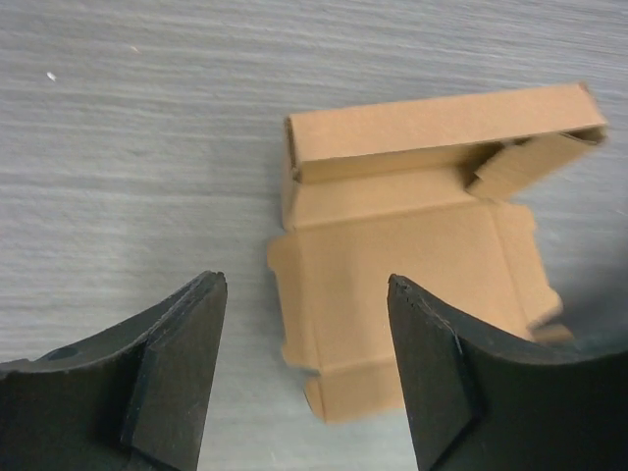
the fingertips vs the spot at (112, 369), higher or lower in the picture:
higher
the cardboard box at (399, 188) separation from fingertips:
10.0 centimeters
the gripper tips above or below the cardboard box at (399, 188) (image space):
below
